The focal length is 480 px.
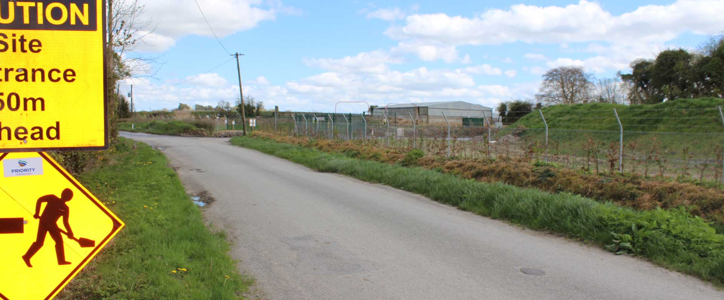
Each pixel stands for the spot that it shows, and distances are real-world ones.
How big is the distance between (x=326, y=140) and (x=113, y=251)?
18688 millimetres

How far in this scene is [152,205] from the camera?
849 centimetres

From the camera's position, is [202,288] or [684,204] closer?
[202,288]

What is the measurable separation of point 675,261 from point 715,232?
2065 millimetres

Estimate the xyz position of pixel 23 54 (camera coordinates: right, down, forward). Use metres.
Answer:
(-2.32, -0.65, 3.30)

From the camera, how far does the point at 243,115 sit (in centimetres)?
4056

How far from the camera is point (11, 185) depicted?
3172mm

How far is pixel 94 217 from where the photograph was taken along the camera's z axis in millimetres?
3430

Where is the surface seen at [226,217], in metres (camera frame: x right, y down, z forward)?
(-2.40, 1.19, 8.59)

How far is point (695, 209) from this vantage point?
26.8 feet

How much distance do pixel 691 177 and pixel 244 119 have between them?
35.6 meters

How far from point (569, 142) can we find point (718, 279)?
16.3 meters

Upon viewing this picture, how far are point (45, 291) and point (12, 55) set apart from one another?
1.61 metres

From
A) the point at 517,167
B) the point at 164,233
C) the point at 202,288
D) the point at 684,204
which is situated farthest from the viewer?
the point at 517,167

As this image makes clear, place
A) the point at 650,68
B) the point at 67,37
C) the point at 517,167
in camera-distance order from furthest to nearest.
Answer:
the point at 650,68, the point at 517,167, the point at 67,37

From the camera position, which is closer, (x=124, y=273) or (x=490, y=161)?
(x=124, y=273)

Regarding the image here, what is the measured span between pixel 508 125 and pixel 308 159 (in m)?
28.1

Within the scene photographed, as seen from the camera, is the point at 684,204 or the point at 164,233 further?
the point at 684,204

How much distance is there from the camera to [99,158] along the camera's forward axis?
13172mm

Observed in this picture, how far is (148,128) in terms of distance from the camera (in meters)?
55.8

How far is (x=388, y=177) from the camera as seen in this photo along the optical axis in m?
13.1

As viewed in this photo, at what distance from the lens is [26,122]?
128 inches

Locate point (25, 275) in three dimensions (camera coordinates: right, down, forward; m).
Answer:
(-2.25, 0.84, 3.23)
